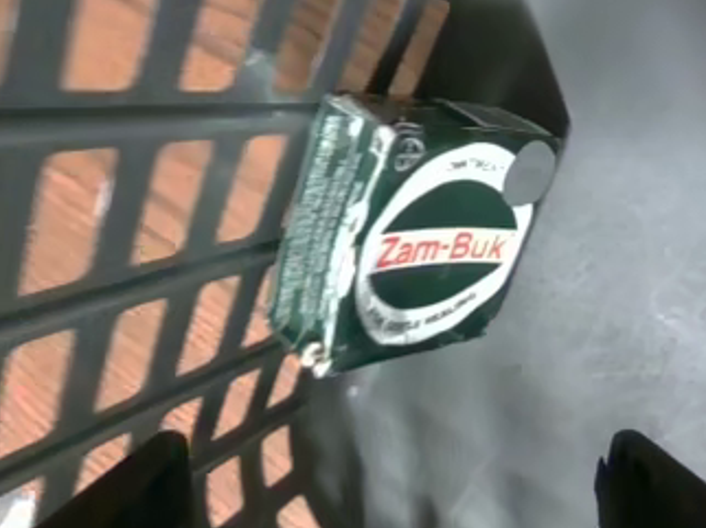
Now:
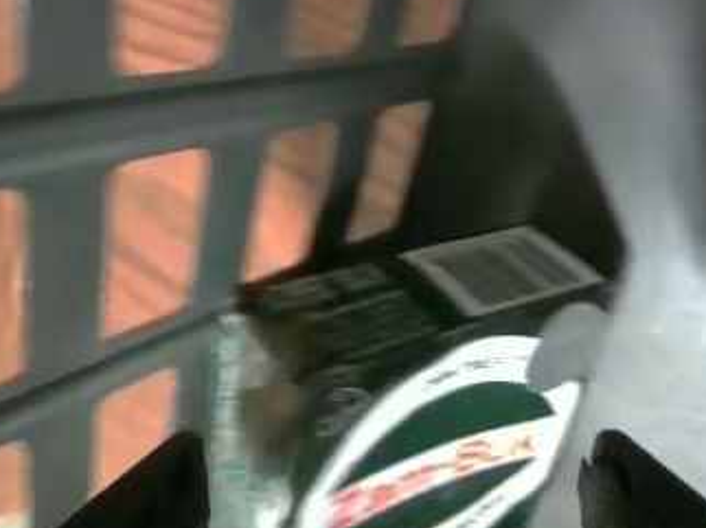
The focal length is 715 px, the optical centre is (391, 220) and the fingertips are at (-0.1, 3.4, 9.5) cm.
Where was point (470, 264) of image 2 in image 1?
[473, 109]
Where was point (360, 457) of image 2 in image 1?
[405, 208]
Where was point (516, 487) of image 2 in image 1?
[482, 289]
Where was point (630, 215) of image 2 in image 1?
[572, 103]
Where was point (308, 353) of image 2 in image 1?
[397, 113]
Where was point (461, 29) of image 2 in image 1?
out of view
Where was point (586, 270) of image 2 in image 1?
[544, 130]
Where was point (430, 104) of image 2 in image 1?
[449, 7]
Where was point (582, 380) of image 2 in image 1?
[535, 205]
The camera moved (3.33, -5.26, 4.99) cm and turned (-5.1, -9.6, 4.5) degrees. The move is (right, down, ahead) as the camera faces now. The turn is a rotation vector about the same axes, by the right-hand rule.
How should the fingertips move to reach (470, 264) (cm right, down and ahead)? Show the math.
In image 1: (473, 109)
Lens distortion: small
Corrected for the turn = (473, 109) rotated by (5.1, 9.6, -4.5) degrees = (588, 26)
Disparity in y = 26 - 264 = -238 px
Pixels from centre = 26 - 220 = -194 px
Depth = (focal length * move down - pixels from centre * move ahead) / disparity = (715 * (-5.26) - (-194) * 4.99) / (-238) = (-3760.9 - (-968.06)) / (-238) = -2792.84 / (-238) = 11.7 cm
Right of the camera = (x - centre x) * depth / focal length = (470 - 391) * 11.7 / 715 = 1.3 cm
Down from the camera = (y - centre y) * depth / focal length = (264 - 220) * 11.7 / 715 = 0.7 cm
From the fingertips = (right, down, depth) - fingertips = (1.3, 0.7, 11.7) - (-0.1, 3.4, 9.5) = (1.4, -2.7, 2.2) cm
Between the fingers? no
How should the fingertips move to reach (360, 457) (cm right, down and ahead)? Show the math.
In image 1: (405, 208)
Lens distortion: small
Corrected for the turn = (405, 208) rotated by (5.1, 9.6, -4.5) degrees = (523, 137)
Disparity in y = 137 - 457 = -320 px
Pixels from centre = 137 - 220 = -83 px
Depth = (focal length * move down - pixels from centre * move ahead) / disparity = (715 * (-5.26) - (-83) * 4.99) / (-320) = (-3760.9 - (-414.17)) / (-320) = -3346.73 / (-320) = 10.5 cm
Right of the camera = (x - centre x) * depth / focal length = (360 - 391) * 10.5 / 715 = -0.5 cm
Down from the camera = (y - centre y) * depth / focal length = (457 - 220) * 10.5 / 715 = 3.5 cm
From the fingertips = (right, down, depth) - fingertips = (-0.5, 3.5, 10.5) - (-0.1, 3.4, 9.5) = (-0.4, 0.1, 1.0) cm
Between the fingers? maybe
